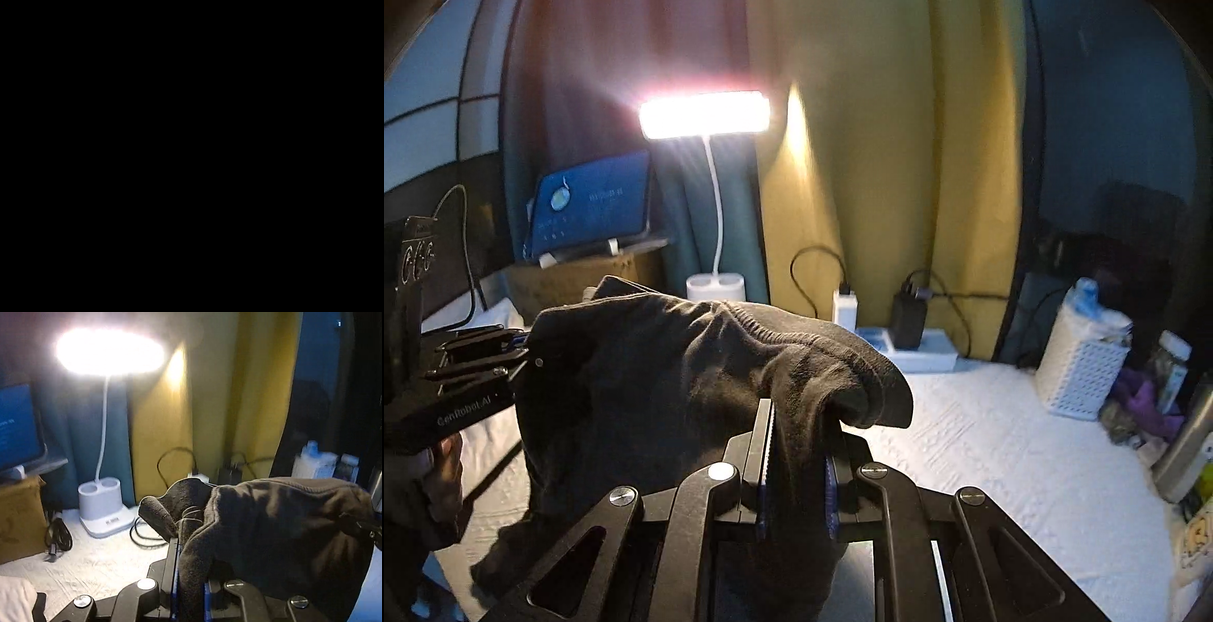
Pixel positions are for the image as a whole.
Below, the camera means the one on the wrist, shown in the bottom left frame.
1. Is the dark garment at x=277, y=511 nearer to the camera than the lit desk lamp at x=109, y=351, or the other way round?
dark garment
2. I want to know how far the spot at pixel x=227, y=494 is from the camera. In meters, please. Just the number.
0.145
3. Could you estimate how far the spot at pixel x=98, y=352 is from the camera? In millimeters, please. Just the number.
249
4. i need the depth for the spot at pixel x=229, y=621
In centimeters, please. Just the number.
6.1
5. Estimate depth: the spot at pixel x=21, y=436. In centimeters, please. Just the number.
26.3
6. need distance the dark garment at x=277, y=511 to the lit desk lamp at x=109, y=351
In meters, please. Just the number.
0.301
